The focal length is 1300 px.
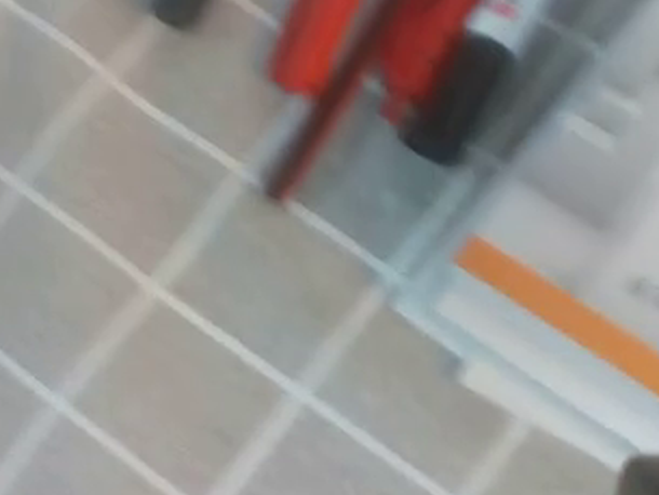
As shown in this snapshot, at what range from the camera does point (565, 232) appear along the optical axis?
0.300 metres

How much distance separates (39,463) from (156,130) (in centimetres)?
9.2

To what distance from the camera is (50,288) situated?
1.091 ft

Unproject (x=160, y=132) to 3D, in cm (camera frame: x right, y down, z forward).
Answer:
(-4.4, -3.0, 34.3)

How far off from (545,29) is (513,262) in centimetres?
8.1

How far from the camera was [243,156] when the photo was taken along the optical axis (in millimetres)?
340

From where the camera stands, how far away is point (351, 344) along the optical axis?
12.79 inches

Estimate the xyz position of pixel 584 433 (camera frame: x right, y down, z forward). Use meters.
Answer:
(0.060, 0.044, 0.313)

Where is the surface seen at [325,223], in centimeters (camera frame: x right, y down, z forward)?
(-0.1, -0.6, 33.5)

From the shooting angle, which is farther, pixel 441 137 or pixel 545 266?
pixel 441 137

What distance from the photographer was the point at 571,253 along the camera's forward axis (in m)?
0.298

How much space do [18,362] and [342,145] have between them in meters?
0.101

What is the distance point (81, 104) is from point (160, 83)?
2.2cm

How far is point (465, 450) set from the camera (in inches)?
12.43

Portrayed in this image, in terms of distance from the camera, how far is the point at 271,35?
351 mm

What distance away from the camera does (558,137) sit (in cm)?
30.6

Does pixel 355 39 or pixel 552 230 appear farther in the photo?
pixel 355 39

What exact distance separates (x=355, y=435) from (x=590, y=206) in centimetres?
7.7

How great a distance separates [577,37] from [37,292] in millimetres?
154

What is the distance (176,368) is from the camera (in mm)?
325
